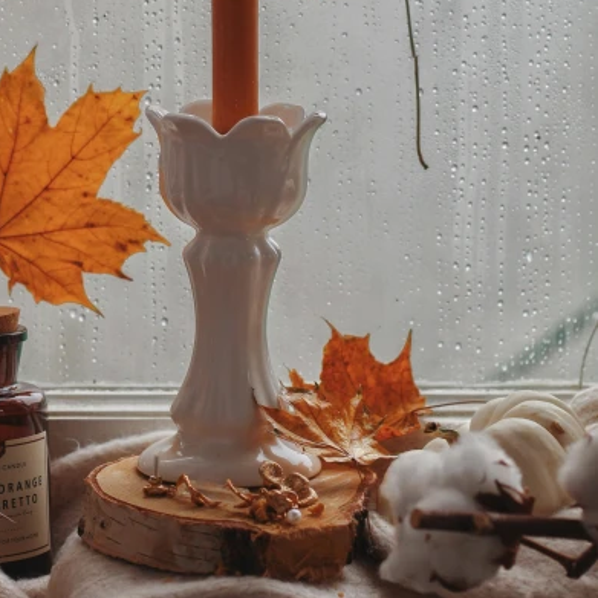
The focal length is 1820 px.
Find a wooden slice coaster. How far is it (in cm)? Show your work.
Location: (219, 526)
Endpoints: (81, 520), (354, 539)
Size in pixels = √((354 − 81)² + (539 − 520)²) = 274 px
Physical size ≈ 12.3 cm
Depth = focal length × physical size ÷ size in pixels = 1820 × 12.3 ÷ 274 = 81.7 cm
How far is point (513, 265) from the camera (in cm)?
108.5
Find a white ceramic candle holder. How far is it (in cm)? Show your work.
Location: (230, 285)
Endpoints: (221, 481), (242, 120)
Size in pixels = √((242 − 221)² + (481 − 120)²) = 362 px
Physical size ≈ 17.4 cm
Depth = focal length × physical size ÷ size in pixels = 1820 × 17.4 ÷ 362 = 87.5 cm
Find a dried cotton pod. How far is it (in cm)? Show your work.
Location: (447, 494)
Endpoints: (419, 591), (476, 435)
Size in pixels = √((476 − 419)² + (591 − 435)²) = 166 px
Physical size ≈ 6.6 cm
Depth = focal length × physical size ÷ size in pixels = 1820 × 6.6 ÷ 166 = 72.4 cm
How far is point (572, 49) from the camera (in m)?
1.080
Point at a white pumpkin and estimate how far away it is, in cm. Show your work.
Location: (534, 441)
Endpoints: (511, 393), (565, 505)
Size in pixels = √((565 − 511)² + (505 − 393)²) = 124 px
Physical size ≈ 6.1 cm
Depth = focal length × physical size ÷ size in pixels = 1820 × 6.1 ÷ 124 = 89.5 cm
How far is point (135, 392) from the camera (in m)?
1.087
